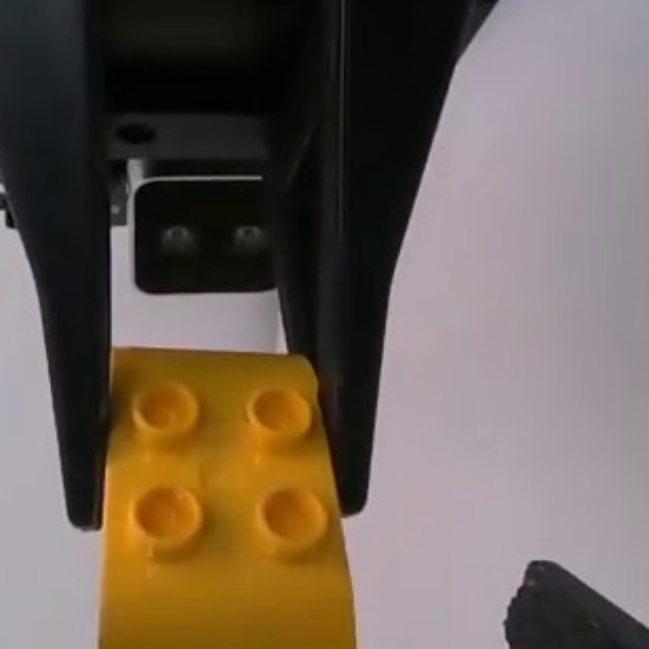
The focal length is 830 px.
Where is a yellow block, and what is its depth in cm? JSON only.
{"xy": [226, 614], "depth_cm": 9.5}
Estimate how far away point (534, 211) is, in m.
0.376
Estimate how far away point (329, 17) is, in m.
0.114
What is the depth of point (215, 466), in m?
0.108
